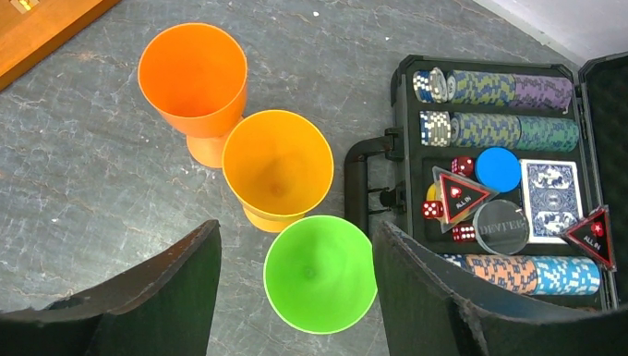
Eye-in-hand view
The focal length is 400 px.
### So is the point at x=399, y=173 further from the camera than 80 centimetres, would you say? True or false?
false

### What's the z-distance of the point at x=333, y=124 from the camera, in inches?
19.2 inches

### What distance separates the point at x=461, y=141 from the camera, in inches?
17.2 inches

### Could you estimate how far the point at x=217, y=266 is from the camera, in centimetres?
13.8 centimetres

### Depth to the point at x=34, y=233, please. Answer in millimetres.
422 millimetres

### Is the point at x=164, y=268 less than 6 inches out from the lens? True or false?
true

